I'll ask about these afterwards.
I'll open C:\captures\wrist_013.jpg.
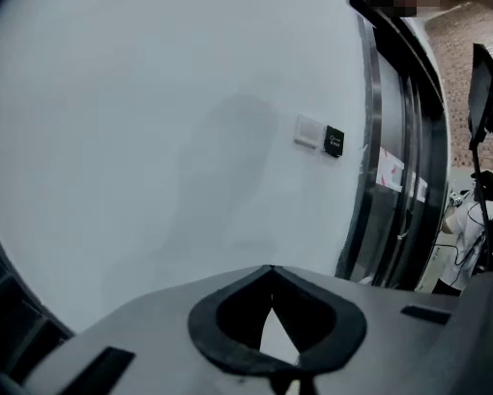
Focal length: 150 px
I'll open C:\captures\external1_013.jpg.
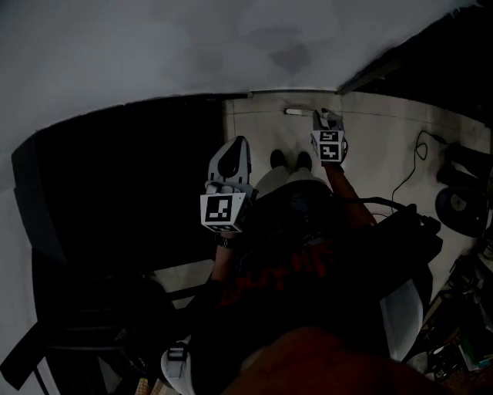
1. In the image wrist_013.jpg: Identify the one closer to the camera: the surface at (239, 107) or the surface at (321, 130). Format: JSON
{"answer": "surface at (239, 107)"}
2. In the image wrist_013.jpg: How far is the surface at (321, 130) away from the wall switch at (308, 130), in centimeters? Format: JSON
{"answer_cm": 5.1}
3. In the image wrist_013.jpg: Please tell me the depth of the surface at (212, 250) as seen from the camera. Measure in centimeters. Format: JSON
{"answer_cm": 38.2}
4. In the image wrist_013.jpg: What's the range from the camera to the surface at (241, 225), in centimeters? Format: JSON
{"answer_cm": 39.1}
